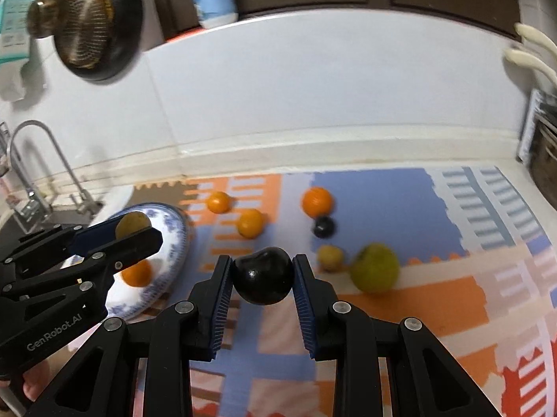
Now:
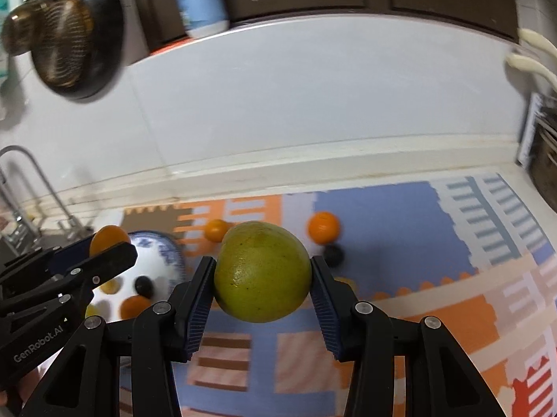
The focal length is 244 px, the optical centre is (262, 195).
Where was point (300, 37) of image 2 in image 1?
[302, 28]
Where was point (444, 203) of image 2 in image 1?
[438, 189]
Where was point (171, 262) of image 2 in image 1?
[174, 229]
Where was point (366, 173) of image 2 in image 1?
[363, 158]
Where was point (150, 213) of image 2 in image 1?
[158, 188]
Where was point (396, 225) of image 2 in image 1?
[389, 205]
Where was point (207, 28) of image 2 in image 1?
[219, 20]
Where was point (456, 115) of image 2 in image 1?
[453, 106]
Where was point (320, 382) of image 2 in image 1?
[302, 345]
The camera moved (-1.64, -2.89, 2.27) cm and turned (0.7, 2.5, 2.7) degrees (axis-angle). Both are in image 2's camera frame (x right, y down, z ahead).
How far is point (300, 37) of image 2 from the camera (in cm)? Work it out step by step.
Same point in image 1: (302, 28)
Lens distortion: too large to triangulate
Depth ≈ 25.6 cm
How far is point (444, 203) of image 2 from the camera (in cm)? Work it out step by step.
Same point in image 1: (438, 189)
Lens distortion: too large to triangulate
Depth ≈ 28.0 cm
